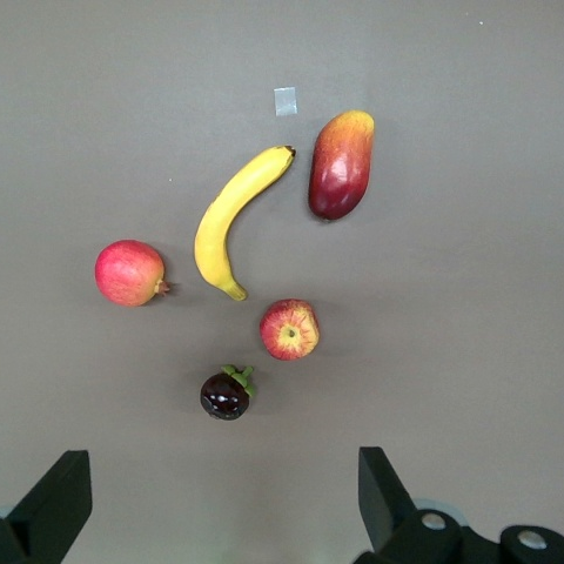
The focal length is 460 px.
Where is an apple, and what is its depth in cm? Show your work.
Pixel: (290, 334)
Edge pixels: (279, 300), (299, 358)
Apparent span = √((299 - 279)² + (358 - 300)²) = 61 px
Physical span ≈ 7.0 cm
Depth = focal length × physical span / apparent span = 460 × 7.0 / 61 = 52.8 cm
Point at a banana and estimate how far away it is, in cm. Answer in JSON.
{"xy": [272, 163], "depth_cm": 50.5}
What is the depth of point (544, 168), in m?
0.524
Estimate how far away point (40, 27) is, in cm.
51.5
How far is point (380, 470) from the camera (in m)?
0.131
